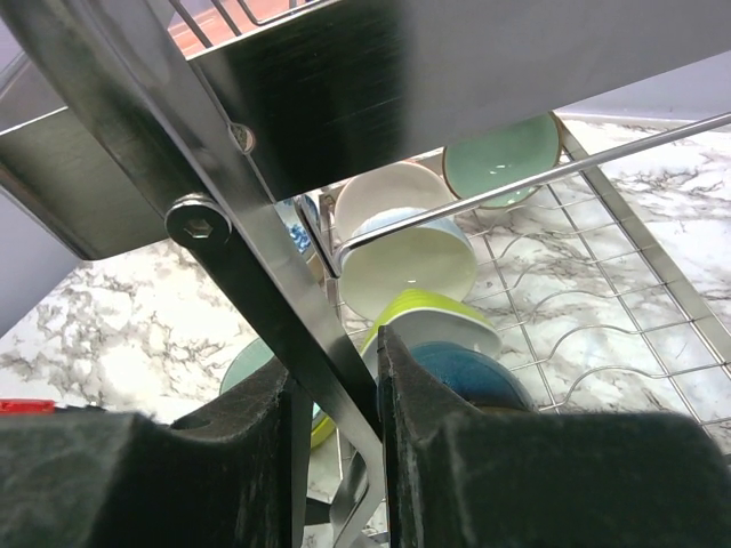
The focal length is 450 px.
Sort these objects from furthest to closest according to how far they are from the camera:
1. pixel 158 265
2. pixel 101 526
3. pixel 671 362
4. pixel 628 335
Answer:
pixel 158 265 → pixel 628 335 → pixel 671 362 → pixel 101 526

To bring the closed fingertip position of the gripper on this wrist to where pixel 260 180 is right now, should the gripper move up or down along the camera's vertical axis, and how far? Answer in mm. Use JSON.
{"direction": "up", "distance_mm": 38}

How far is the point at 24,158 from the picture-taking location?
3.23 inches

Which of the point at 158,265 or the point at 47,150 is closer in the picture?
the point at 47,150

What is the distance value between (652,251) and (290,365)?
452mm

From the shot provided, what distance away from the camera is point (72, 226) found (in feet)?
0.30

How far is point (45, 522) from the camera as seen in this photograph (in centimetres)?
3.0

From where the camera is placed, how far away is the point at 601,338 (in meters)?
0.40

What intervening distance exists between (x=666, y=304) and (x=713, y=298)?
0.04 metres

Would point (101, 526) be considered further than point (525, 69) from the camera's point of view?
No

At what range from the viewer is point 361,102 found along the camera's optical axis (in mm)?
82

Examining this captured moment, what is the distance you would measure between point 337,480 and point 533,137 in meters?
0.38

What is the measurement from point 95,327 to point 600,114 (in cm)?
75.6

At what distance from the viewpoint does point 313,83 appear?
79 millimetres

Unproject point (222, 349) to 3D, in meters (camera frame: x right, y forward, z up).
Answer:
(-0.175, 0.531, -0.086)

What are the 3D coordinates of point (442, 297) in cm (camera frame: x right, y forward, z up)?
(5.5, 33.7, -1.5)

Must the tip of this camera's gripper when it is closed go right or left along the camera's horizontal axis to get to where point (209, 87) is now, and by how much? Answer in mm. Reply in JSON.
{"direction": "left", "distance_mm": 22}

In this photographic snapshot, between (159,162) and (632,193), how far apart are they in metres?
0.54

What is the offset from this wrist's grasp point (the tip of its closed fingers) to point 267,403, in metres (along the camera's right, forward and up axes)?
(-0.013, -0.065, -0.004)

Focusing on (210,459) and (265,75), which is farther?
(265,75)

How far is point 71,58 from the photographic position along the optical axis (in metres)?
0.06

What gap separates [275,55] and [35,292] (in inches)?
33.96

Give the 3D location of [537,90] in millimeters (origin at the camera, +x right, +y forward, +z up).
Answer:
(33, 88, 37)

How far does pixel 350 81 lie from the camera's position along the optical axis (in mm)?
80

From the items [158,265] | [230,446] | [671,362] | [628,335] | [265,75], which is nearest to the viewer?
[230,446]

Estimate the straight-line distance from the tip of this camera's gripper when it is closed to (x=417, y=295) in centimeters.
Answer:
19.0

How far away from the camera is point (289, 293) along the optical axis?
8.6cm
